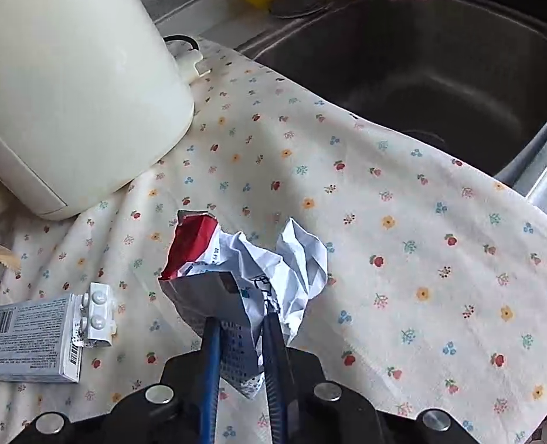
Of the two, the spot at (459, 27) and the spot at (187, 291), which one is farther back? Use a full sentence.
Of the spot at (459, 27) and the spot at (187, 291), the more distant from the viewpoint is the spot at (459, 27).
Range to the spot at (331, 196) in meters? Use a full sentence.
The spot at (331, 196) appears at a camera distance of 0.221 metres.
Estimate the camera's range to the spot at (141, 40). (Unit: meters) Tell me briefly.
The camera depth at the spot at (141, 40) is 0.250 metres.
What depth does the camera see the spot at (385, 301) at in meters? Tell me briefly.
The camera depth at the spot at (385, 301) is 0.179 metres.
How far does the camera sit from the spot at (30, 303) in meters? Use a full sentence.
The z-distance from the camera to the spot at (30, 303) is 0.230 metres.
